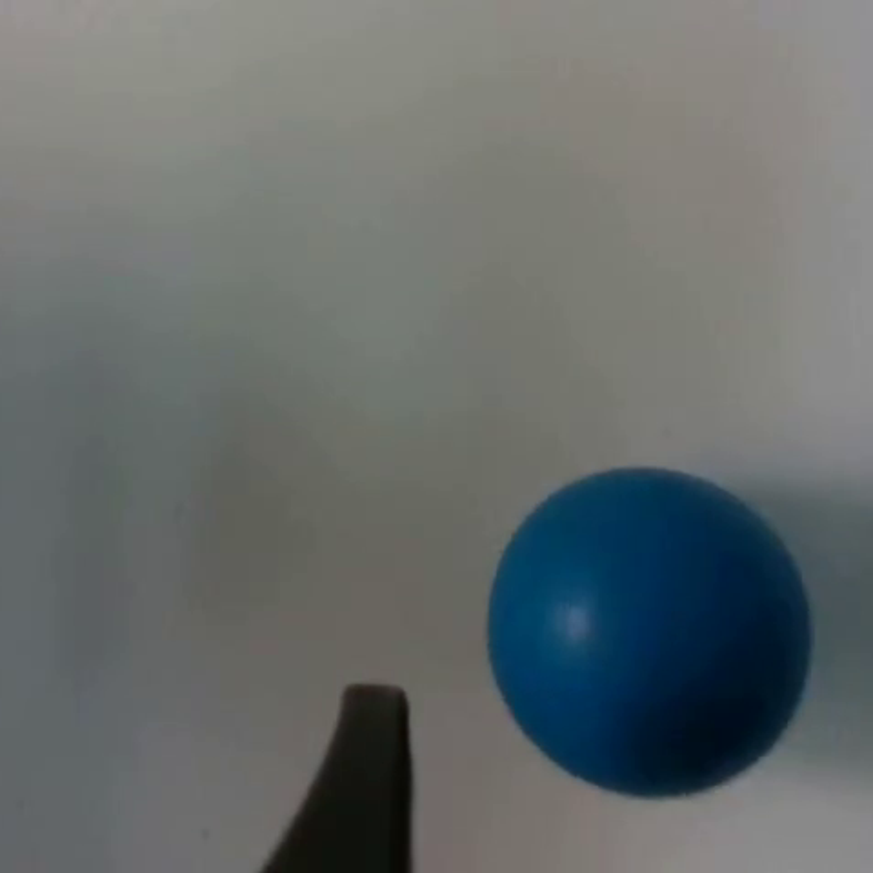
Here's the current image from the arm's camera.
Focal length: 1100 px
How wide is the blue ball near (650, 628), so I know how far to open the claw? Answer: Looks like 4.4 centimetres.
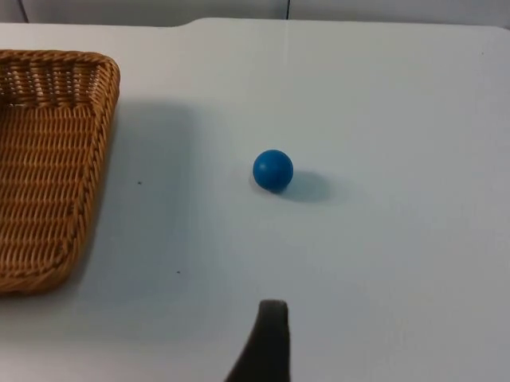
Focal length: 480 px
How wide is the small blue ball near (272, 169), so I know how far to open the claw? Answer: Looks like 4.2 centimetres.
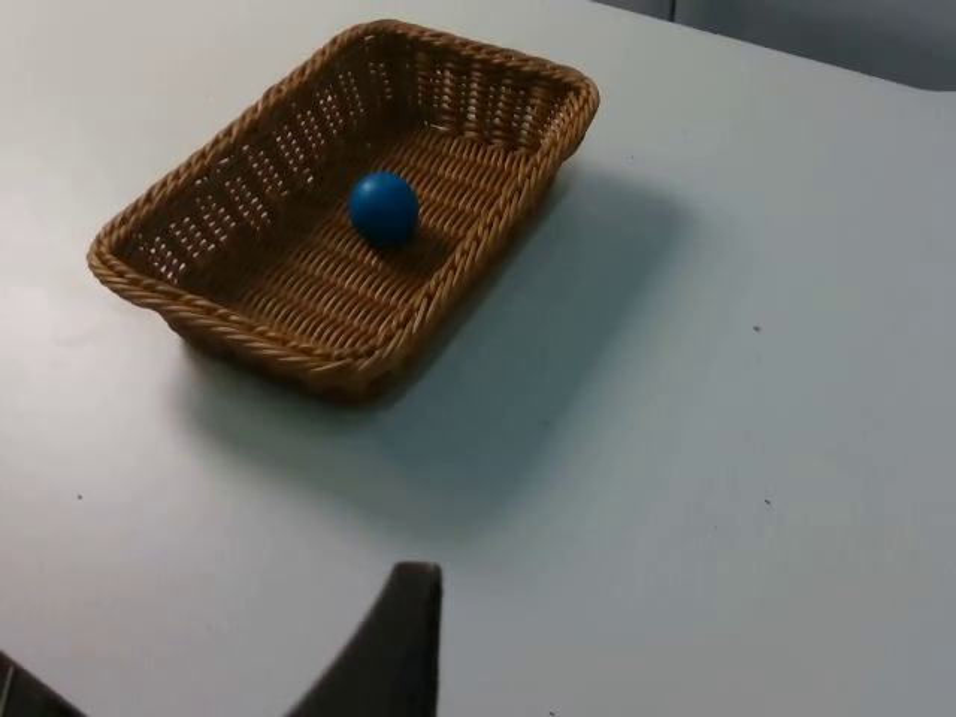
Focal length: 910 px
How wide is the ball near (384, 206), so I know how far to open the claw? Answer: Looks like 4.3 centimetres.
